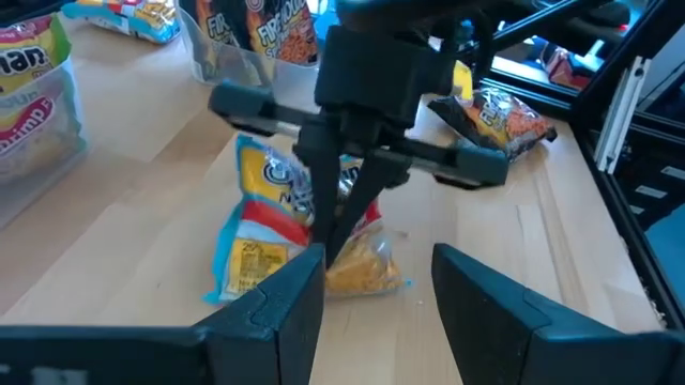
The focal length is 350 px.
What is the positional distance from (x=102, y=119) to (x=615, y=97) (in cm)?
61.7

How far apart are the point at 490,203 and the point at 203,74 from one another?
13.72 inches

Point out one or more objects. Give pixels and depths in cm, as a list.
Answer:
- Maruchan noodle packet (280, 230): 23.1 cm

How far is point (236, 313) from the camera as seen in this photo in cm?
6.2

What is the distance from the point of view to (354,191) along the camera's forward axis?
215 millimetres

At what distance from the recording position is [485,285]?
75 mm

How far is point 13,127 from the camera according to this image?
22.2 centimetres

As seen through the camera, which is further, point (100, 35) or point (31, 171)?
point (100, 35)

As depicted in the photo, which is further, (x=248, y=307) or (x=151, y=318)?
(x=151, y=318)

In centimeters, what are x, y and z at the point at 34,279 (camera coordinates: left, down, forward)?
(19.9, 5.3, 21.9)

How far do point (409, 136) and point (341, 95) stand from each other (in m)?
0.244

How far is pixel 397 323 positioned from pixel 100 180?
0.858ft

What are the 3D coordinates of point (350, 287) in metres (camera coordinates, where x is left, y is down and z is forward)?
(-0.004, 0.064, 0.243)

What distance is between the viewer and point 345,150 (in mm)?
211

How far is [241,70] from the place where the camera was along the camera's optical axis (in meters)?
0.383

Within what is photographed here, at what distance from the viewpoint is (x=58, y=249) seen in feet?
0.771

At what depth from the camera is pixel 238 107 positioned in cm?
20.7

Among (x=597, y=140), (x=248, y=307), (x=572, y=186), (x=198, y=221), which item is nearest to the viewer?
(x=248, y=307)
